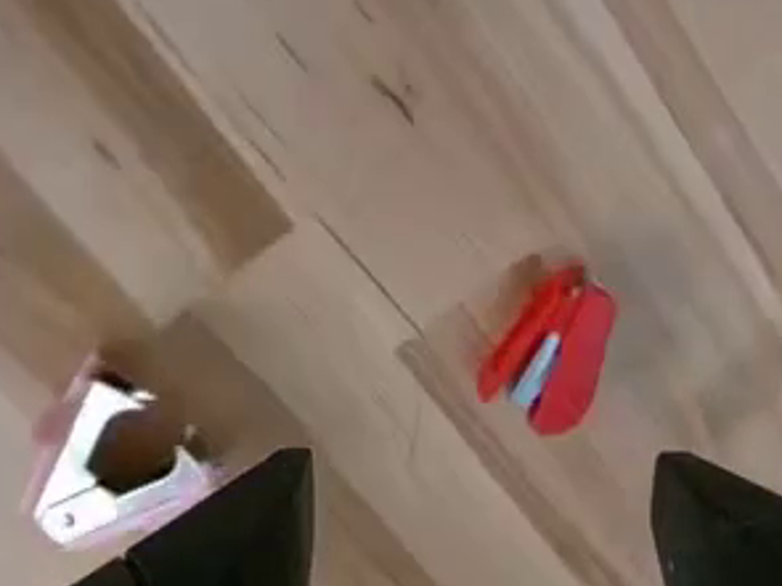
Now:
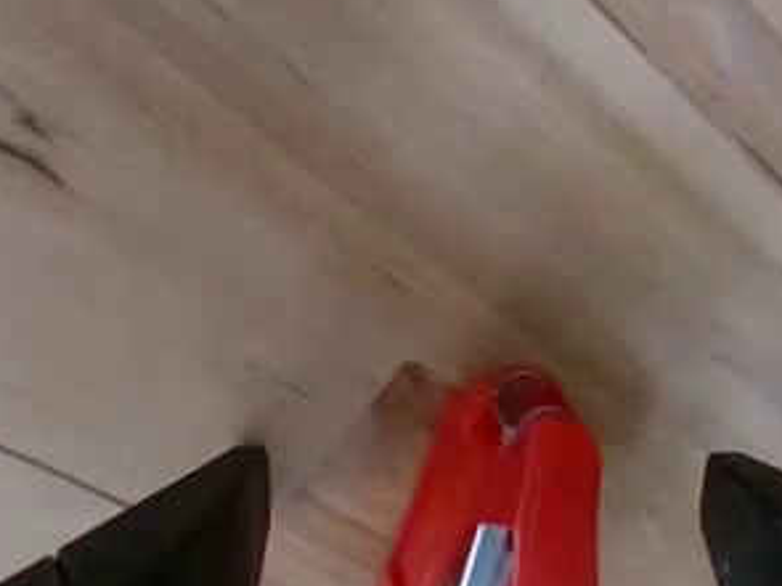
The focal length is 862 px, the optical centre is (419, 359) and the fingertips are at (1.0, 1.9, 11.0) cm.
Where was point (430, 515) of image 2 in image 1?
[524, 329]
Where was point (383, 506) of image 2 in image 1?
[497, 327]
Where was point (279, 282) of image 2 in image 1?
[492, 202]
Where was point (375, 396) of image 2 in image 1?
[513, 264]
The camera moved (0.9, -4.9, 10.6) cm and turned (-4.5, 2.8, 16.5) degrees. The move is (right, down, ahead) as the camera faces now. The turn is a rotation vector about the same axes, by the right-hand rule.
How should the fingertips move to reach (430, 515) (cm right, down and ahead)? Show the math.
Same point in image 1: (524, 329)
Lens distortion: small
Without the rotation = (524, 329) rotated by (4.5, -2.8, -16.5) degrees = (460, 239)
Disparity in y = 239 - 515 = -276 px
Pixels from centre = 239 - 359 = -120 px
Depth = (focal length * move down - pixels from centre * move ahead) / disparity = (862 * (-4.9) - (-120) * 10.6) / (-276) = (-4223.8 - (-1272)) / (-276) = -2951.8 / (-276) = 10.7 cm
Right of the camera = (x - centre x) * depth / focal length = (430 - 419) * 10.7 / 862 = 0.1 cm
Down from the camera = (y - centre y) * depth / focal length = (515 - 359) * 10.7 / 862 = 1.9 cm
Offset = (right, down, depth) - fingertips = (0.1, 1.9, 10.7) - (1.0, 1.9, 11.0) = (-0.9, 0.0, -0.3) cm
Between the fingers? yes
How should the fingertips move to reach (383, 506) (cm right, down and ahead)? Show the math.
Same point in image 1: (497, 327)
Lens distortion: small
Without the rotation = (497, 327) rotated by (4.5, -2.8, -16.5) degrees = (434, 245)
Disparity in y = 245 - 506 = -261 px
Pixels from centre = 245 - 359 = -114 px
Depth = (focal length * move down - pixels from centre * move ahead) / disparity = (862 * (-4.9) - (-114) * 10.6) / (-261) = (-4223.8 - (-1208.4)) / (-261) = -3015.4 / (-261) = 11.6 cm
Right of the camera = (x - centre x) * depth / focal length = (383 - 419) * 11.6 / 862 = -0.5 cm
Down from the camera = (y - centre y) * depth / focal length = (506 - 359) * 11.6 / 862 = 2.0 cm
Offset = (right, down, depth) - fingertips = (-0.5, 2.0, 11.6) - (1.0, 1.9, 11.0) = (-1.5, 0.1, 0.6) cm
Between the fingers? yes
